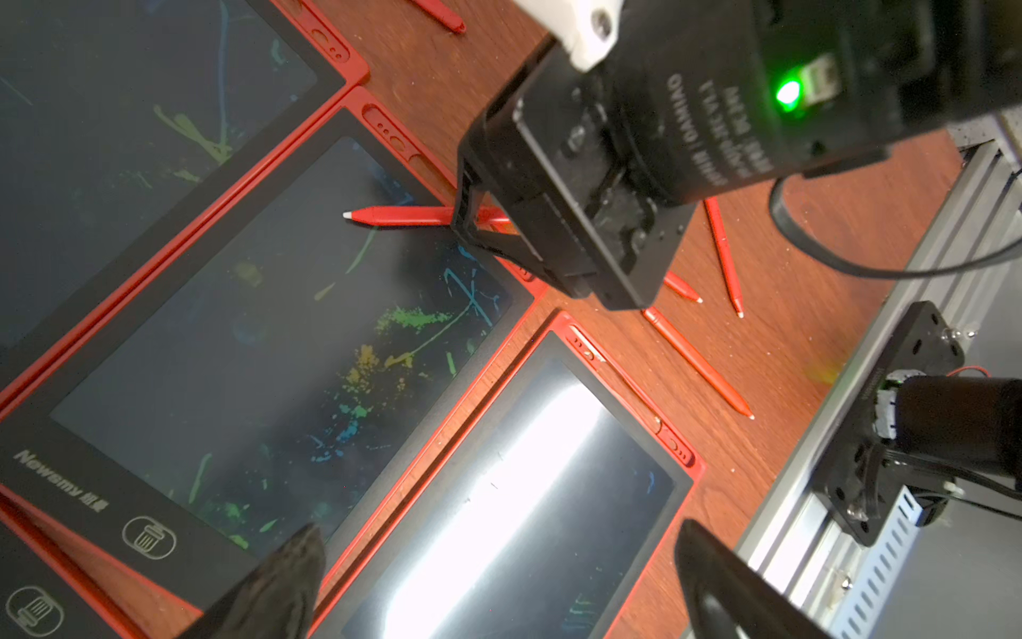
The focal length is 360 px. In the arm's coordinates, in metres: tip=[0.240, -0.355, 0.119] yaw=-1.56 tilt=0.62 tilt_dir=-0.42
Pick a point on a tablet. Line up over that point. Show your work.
Tablet: pixel (242, 414)
Where the gripper would land: (451, 446)
Offset right in the image ≈ -0.097 m
Offset up in the image ≈ 0.019 m
Image right, in the arm's axes = (cos(yaw), sin(yaw)) = (cos(-1.56), sin(-1.56)) = (0.011, -1.000)
Image up, in the arm's axes = (-sin(yaw), cos(yaw)) = (1.000, 0.011)
Move = offset right × image right + offset up × image up = -0.097 × (0.011, -1.000) + 0.019 × (1.000, 0.011) = (0.018, 0.097) m
Goal = tip + move = (0.240, -0.355) + (0.018, 0.097) = (0.258, -0.258) m
Distance to move = √(0.018² + 0.097²) = 0.099 m
Lined up to begin with (within 0.02 m)? 0.099 ≥ 0.02, so no
